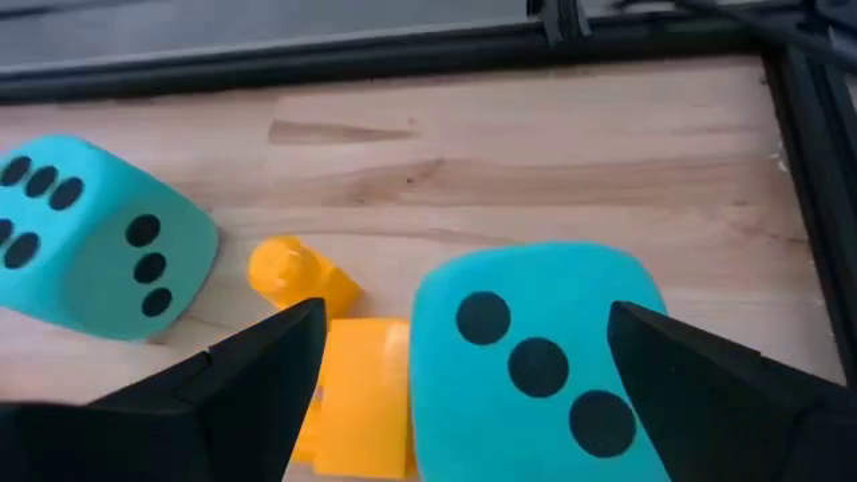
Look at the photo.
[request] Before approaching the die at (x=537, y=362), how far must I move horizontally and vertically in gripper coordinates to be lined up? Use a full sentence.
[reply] Aligning the claw with the die at (x=537, y=362) in the gripper's frame takes 0.021 m to the right and 0.021 m down.
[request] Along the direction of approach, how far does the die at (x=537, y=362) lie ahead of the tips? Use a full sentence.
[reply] In the gripper's forward direction, the gap from the tips to the die at (x=537, y=362) measures 0.010 m.
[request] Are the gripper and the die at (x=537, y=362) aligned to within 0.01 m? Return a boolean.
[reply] False
